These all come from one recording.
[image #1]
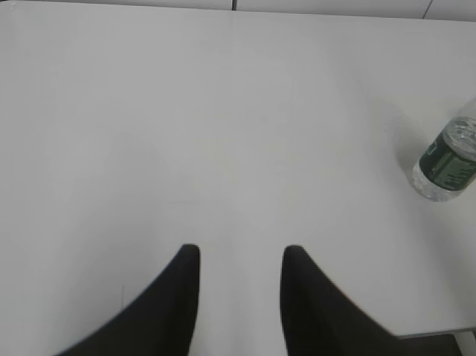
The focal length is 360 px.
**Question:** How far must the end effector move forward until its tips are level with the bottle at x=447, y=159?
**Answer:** around 27.0 cm

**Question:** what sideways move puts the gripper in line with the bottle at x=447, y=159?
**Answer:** right 22.0 cm

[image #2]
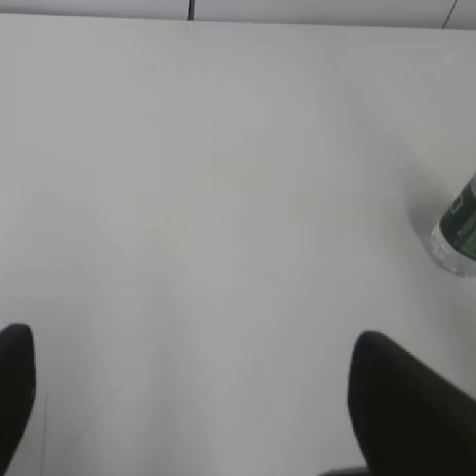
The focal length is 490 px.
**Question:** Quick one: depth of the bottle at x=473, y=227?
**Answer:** around 39.9 cm

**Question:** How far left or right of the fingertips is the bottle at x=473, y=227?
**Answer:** right 22.6 cm

